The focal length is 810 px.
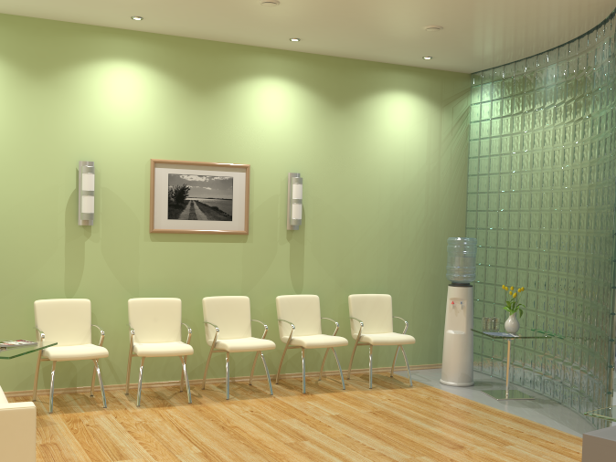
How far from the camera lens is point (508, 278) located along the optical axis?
8.49 metres

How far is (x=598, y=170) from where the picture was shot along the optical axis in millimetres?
6760

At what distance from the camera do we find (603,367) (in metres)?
6.21

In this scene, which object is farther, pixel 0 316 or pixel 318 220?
pixel 318 220

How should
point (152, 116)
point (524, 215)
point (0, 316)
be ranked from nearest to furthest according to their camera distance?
point (0, 316) → point (152, 116) → point (524, 215)

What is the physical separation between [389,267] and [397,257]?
0.47 ft

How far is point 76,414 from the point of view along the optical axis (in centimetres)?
659

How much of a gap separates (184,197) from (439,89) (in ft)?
10.4

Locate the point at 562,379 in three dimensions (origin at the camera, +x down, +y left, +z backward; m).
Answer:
(1.37, -2.35, -7.40)

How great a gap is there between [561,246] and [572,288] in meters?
0.46

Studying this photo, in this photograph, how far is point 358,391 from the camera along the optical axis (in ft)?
25.6

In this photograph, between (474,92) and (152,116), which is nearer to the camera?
(152,116)

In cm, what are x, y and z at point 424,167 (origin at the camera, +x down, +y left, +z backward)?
(-70, -129, -900)

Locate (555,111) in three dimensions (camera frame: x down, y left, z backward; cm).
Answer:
(-113, -236, -774)

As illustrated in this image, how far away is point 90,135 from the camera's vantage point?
7439mm

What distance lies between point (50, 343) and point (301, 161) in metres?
3.21

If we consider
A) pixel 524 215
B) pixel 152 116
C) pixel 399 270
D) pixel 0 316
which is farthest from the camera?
pixel 399 270

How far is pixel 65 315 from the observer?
23.6ft

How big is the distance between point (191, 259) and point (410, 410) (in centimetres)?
255

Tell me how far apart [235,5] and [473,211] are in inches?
151

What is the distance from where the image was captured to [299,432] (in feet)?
20.4

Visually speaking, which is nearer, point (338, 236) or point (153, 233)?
point (153, 233)

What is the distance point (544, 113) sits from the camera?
7944 millimetres
